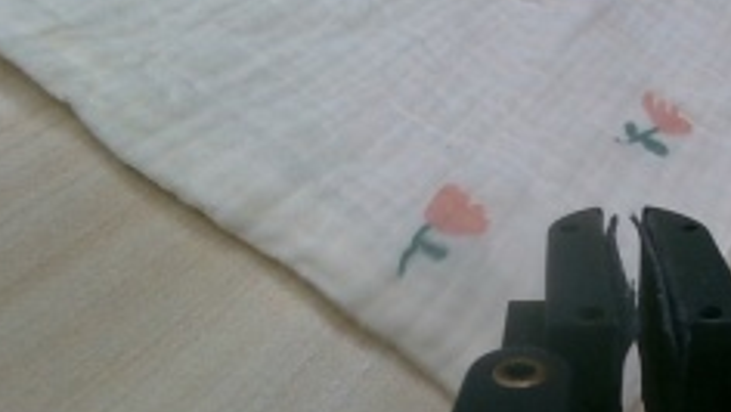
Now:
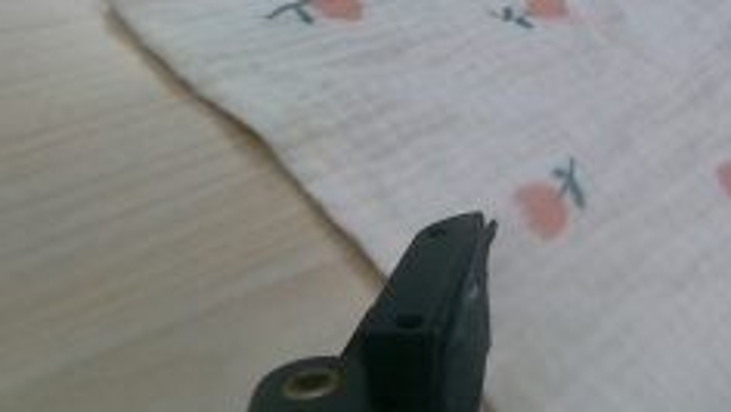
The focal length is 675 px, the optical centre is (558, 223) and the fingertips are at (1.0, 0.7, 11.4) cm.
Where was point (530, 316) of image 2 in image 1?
[153, 51]
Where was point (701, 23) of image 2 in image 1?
out of view
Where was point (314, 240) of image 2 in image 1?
out of view
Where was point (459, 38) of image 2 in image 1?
out of view
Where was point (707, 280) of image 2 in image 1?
[389, 20]
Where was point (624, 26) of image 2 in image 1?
out of view
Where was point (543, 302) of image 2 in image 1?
[174, 40]
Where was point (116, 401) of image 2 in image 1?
out of view
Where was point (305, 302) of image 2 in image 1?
out of view
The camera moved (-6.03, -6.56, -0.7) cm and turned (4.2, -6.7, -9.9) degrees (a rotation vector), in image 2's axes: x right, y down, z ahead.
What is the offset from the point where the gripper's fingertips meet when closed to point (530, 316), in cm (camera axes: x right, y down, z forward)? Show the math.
Match in image 1: (153, 51)
Lens distortion: small
With the camera's turn undone = (153, 51) rotated by (-4.2, 6.7, 9.9) degrees = (288, 56)
Parallax in y = 56 - 316 = -260 px
Pixels from centre = 56 - 223 = -167 px
Depth = (focal length * move down - pixels from centre * move ahead) / parallax = (675 * (-6.56) - (-167) * (-0.7)) / (-260) = (-4428 - 116.9) / (-260) = -4544.9 / (-260) = 17.5 cm
Right of the camera = (x - centre x) * depth / focal length = (530 - 558) * 17.5 / 675 = -0.7 cm
Down from the camera = (y - centre y) * depth / focal length = (316 - 223) * 17.5 / 675 = 2.4 cm
Offset = (right, down, depth) - fingertips = (-0.7, 2.4, 17.5) - (1.0, 0.7, 11.4) = (-1.7, 1.7, 6.1) cm
Between the fingers? no
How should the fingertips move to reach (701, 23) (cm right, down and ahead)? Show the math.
Match in image 1: out of view, so can't triangulate
Depth: about 28.8 cm
Right of the camera = (x - centre x) * depth / focal length = (701 - 558) * 28.8 / 675 = 6.1 cm
Down from the camera = (y - centre y) * depth / focal length = (23 - 223) * 28.8 / 675 = -8.5 cm
Offset = (right, down, depth) - fingertips = (6.1, -8.5, 28.8) - (1.0, 0.7, 11.4) = (5.1, -9.2, 17.4) cm
Between the fingers? no
